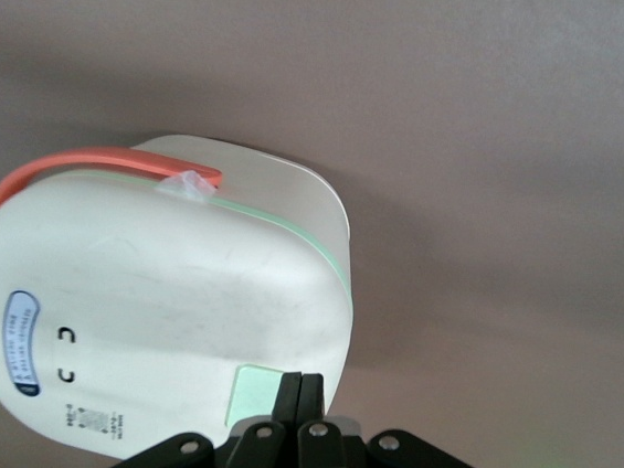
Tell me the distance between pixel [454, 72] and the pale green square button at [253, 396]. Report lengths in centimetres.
26.0 cm
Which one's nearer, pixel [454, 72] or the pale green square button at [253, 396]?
the pale green square button at [253, 396]
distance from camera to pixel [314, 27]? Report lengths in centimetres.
30.9 cm
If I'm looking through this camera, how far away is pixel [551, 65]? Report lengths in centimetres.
30.0 cm
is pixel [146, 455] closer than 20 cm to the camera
yes
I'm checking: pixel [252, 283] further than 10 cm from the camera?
yes
